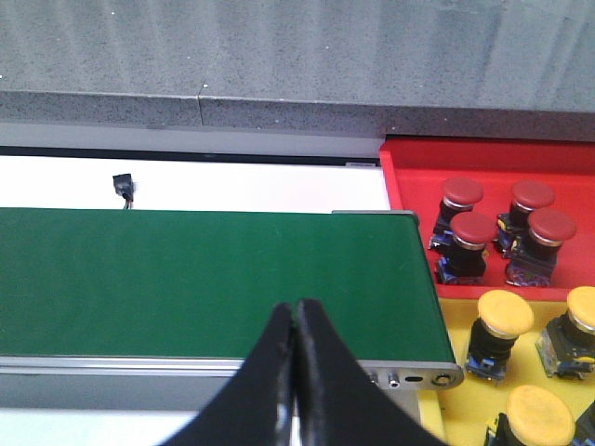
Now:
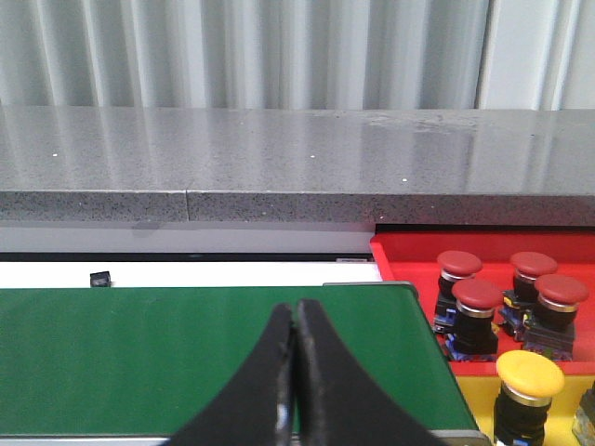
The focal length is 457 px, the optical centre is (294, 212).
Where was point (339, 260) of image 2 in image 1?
[348, 164]
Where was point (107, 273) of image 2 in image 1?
[128, 176]
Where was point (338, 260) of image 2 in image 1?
[348, 164]
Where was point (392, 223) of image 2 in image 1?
[403, 134]
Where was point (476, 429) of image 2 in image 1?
[453, 362]
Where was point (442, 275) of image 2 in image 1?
[443, 201]
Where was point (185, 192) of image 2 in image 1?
[197, 98]
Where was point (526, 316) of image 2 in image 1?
[516, 242]
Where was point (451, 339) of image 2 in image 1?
[443, 262]
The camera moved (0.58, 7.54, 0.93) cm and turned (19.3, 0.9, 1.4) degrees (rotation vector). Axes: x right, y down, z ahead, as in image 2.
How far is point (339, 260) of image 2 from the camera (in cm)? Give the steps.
Same point in image 1: (348, 164)
Lens distortion: small
Corrected for the turn = (348, 164) rotated by (-19.3, -0.9, -1.4) degrees = (342, 319)
Shift in y = 319 - 260 = 59 px
Pixels from centre = 319 - 212 = 107 px
Depth = (focal length · move down - pixels from centre · move ahead) / shift = (457 · 7.54 - 107 · 0.93) / 59 = (3445.78 - 99.51) / 59 = 3346.27 / 59 = 56.7 cm
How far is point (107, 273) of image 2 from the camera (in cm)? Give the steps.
Same point in image 1: (128, 176)
Lens distortion: small
Corrected for the turn = (128, 176) rotated by (-19.3, -0.9, -1.4) degrees = (115, 337)
Shift in y = 337 - 273 = 64 px
Pixels from centre = 337 - 212 = 125 px
Depth = (focal length · move down - pixels from centre · move ahead) / shift = (457 · 7.54 - 125 · 0.93) / 64 = (3445.78 - 116.25) / 64 = 3329.53 / 64 = 52.0 cm
